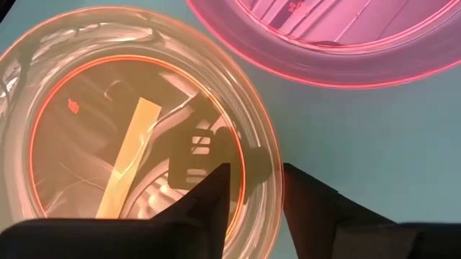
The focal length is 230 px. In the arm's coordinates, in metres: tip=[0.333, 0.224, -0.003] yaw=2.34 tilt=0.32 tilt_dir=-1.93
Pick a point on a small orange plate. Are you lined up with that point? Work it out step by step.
Small orange plate: at (137, 122)
Where the gripper would land: (254, 172)
Offset right in the picture ≈ -0.057 m
Offset up in the picture ≈ 0.023 m
Picture right, in the arm's axes = (cos(yaw), sin(yaw)) = (cos(2.34), sin(2.34)) = (-0.696, 0.718)
Picture up, in the arm's axes = (-sin(yaw), cos(yaw)) = (-0.718, -0.696)
Move = offset right × picture right + offset up × picture up = -0.057 × (-0.696, 0.718) + 0.023 × (-0.718, -0.696) = (0.023, -0.057) m
Target = tip + move = (0.333, 0.224) + (0.023, -0.057) = (0.356, 0.167) m
Distance to move = √(0.023² + (-0.057)²) = 0.061 m
Lined up (within 0.02 m)? 0.061 ≥ 0.02, so no
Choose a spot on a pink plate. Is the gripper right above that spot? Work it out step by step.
Pink plate: at (338, 36)
Where the gripper would land: (254, 172)
Offset right in the picture ≈ 0.034 m
Offset up in the picture ≈ 0.059 m
Picture right, in the arm's axes = (cos(yaw), sin(yaw)) = (cos(2.34), sin(2.34)) = (-0.696, 0.718)
Picture up, in the arm's axes = (-sin(yaw), cos(yaw)) = (-0.718, -0.696)
Move = offset right × picture right + offset up × picture up = 0.034 × (-0.696, 0.718) + 0.059 × (-0.718, -0.696) = (-0.066, -0.017) m
Target = tip + move = (0.333, 0.224) + (-0.066, -0.017) = (0.267, 0.207) m
Distance to move = √((-0.066)² + (-0.017)²) = 0.068 m
Lined up (within 0.02 m)? 0.068 ≥ 0.02, so no
